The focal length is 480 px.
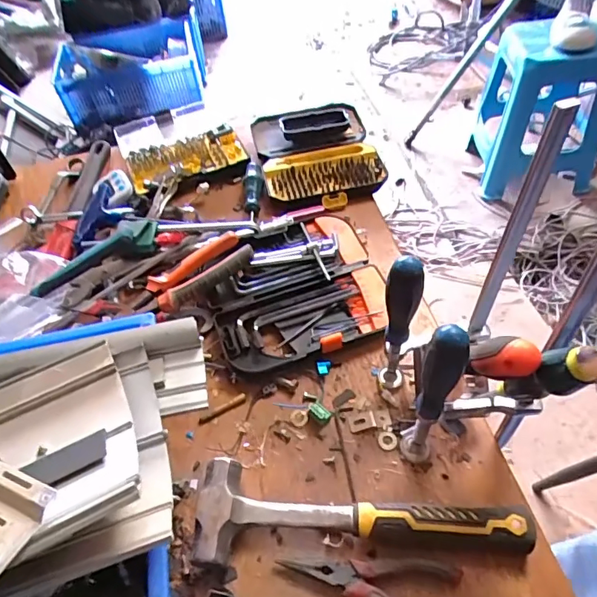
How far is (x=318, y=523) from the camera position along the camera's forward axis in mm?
441

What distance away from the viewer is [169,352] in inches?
17.53

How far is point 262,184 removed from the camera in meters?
0.71

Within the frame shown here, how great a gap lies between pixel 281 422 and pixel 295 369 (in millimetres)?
62

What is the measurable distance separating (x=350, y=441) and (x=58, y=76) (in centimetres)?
194.7

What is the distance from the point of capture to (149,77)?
1.82m

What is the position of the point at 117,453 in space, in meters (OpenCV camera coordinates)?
(-0.128, 0.109, 0.339)

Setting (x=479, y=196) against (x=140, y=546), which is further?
(x=479, y=196)

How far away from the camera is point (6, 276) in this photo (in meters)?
0.63

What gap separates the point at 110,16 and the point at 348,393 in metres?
2.19

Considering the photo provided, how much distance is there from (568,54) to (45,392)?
1408 millimetres

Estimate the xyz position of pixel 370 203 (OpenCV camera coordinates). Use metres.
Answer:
(0.104, -0.136, 0.690)

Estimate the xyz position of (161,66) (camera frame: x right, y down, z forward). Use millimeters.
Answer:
(-517, -875, 1807)

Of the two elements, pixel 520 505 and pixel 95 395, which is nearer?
pixel 95 395

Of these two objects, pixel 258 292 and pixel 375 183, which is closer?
pixel 258 292

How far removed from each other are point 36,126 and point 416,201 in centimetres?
151.8

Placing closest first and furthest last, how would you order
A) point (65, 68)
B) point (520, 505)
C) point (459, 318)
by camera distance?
point (520, 505), point (459, 318), point (65, 68)

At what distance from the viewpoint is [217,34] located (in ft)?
7.79

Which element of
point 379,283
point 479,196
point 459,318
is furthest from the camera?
point 479,196

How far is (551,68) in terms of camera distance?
1251 millimetres

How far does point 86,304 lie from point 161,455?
27.5 centimetres

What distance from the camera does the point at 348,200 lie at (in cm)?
69.1

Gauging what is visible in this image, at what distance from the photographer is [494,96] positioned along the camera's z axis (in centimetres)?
153.8
